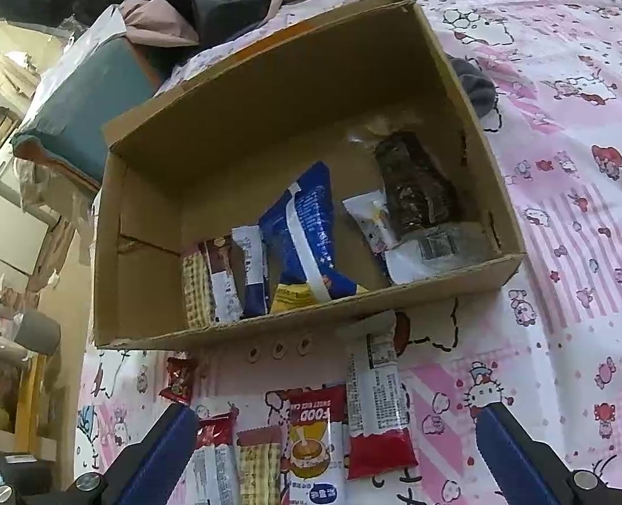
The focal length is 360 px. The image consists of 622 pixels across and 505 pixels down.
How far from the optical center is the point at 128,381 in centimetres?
31.2

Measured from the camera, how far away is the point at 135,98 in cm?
73.4

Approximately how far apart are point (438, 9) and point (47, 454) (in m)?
1.874

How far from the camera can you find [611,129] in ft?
0.688

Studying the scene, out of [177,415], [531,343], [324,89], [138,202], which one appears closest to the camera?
[177,415]

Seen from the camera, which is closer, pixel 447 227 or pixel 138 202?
pixel 447 227

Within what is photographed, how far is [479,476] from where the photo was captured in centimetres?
15.4

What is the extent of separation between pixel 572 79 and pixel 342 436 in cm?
38.9

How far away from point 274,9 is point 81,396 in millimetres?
980

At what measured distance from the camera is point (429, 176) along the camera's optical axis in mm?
245

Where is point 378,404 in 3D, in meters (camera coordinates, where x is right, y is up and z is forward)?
(0.040, -0.091, 0.197)

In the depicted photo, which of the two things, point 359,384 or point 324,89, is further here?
point 324,89

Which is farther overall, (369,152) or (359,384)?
(369,152)

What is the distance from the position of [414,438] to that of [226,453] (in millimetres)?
136

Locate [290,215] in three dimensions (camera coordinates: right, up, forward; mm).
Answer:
(-14, 26, 252)

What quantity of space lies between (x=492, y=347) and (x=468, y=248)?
0.067 metres

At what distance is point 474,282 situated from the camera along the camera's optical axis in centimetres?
16.9

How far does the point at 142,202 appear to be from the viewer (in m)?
0.311

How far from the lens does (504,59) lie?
1.006 feet

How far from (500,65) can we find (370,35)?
18.9 centimetres

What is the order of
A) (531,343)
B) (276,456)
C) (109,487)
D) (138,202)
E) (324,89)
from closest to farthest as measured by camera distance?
1. (109,487)
2. (531,343)
3. (276,456)
4. (324,89)
5. (138,202)

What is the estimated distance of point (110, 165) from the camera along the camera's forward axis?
0.927 feet

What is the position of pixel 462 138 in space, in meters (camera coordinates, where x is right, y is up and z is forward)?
(0.097, 0.078, 0.211)
